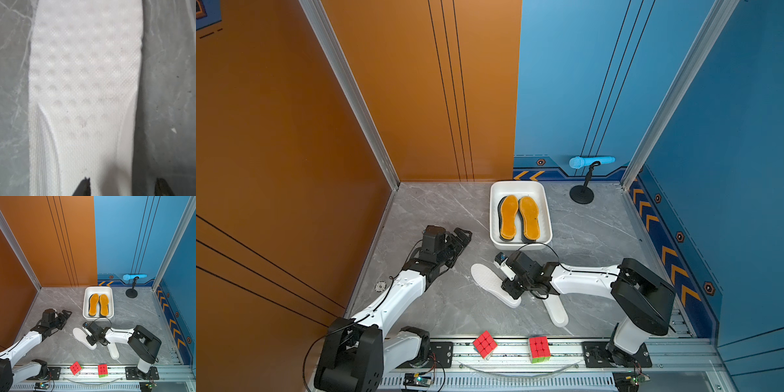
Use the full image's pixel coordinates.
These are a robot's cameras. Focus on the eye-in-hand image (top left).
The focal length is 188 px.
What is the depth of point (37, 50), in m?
0.125
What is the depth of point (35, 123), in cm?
12.1
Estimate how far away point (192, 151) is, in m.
0.109
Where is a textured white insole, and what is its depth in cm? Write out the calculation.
Position in the image: (86, 49)
Edge pixels: (28, 88), (137, 93)
Apparent size = sqrt((137 - 28)^2 + (93 - 88)^2) = 109 px
Physical size ≈ 7.2 cm
Depth = focal length * physical size / apparent size = 188 * 7.2 / 109 = 12.4 cm
